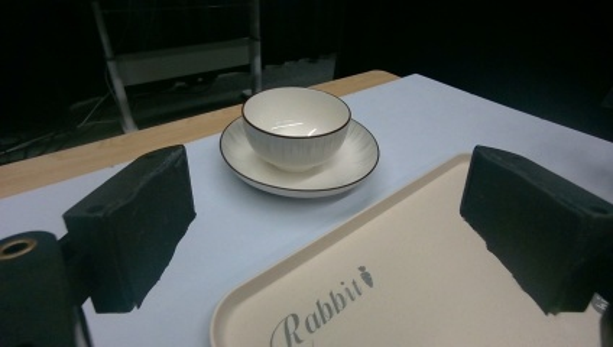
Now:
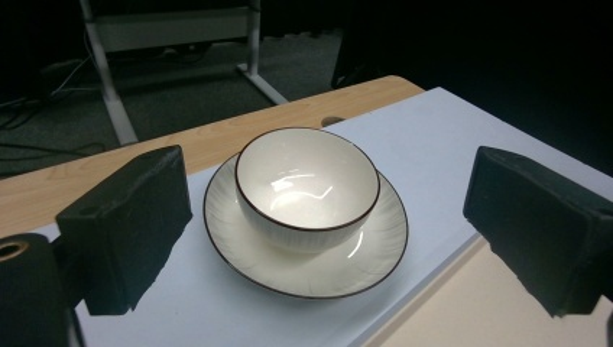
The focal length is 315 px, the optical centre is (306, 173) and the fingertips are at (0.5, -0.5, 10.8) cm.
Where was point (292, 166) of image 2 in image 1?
[286, 117]
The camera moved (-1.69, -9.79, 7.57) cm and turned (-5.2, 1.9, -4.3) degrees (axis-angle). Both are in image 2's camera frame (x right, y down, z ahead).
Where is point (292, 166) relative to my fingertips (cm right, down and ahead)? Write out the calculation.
Same point in image 1: (286, 117)
Lens distortion: small
With the camera's turn undone = (286, 117) rotated by (5.2, -1.9, 4.3) degrees = (280, 85)
Shift in y = 85 − 166 = -81 px
Pixels from centre = 85 − 173 = -88 px
Depth = (focal length × move down − pixels from centre × move ahead) / shift = (315 × (-9.79) − (-88) × 7.57) / (-81) = (-3083.85 − (-666.16)) / (-81) = -2417.69 / (-81) = 29.8 cm
Right of the camera = (x − centre x) × depth / focal length = (292 − 306) × 29.8 / 315 = -1.3 cm
Down from the camera = (y − centre y) × depth / focal length = (166 − 173) × 29.8 / 315 = -0.7 cm
From the fingertips = (right, down, depth) − fingertips = (-1.3, -0.7, 29.8) − (0.5, -0.5, 10.8) = (-1.8, -0.2, 19.0) cm
Between the fingers? no
